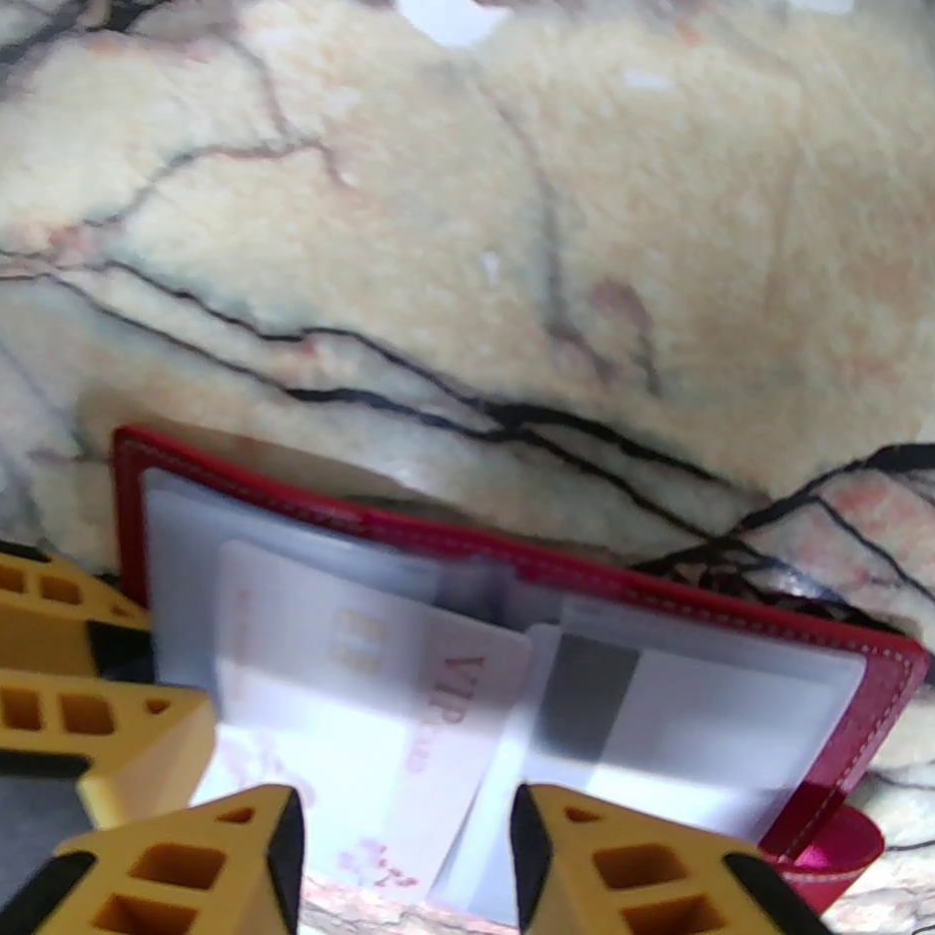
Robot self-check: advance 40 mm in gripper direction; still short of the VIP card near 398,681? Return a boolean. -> False
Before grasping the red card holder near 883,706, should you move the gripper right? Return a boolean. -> True
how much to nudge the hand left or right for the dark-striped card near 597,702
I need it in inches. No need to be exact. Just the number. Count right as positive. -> 1
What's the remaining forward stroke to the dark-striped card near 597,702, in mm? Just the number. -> 9
